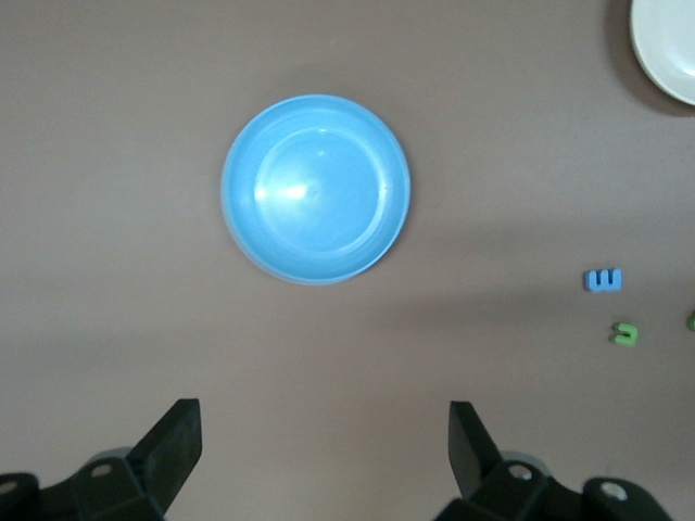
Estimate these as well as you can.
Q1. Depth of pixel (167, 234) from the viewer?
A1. about 48.4 cm

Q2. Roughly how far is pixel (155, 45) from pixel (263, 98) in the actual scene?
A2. about 13.1 cm

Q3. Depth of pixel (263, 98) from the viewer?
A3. about 46.4 cm

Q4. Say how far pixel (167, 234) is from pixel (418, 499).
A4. about 44.3 cm

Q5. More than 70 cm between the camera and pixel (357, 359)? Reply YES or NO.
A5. NO

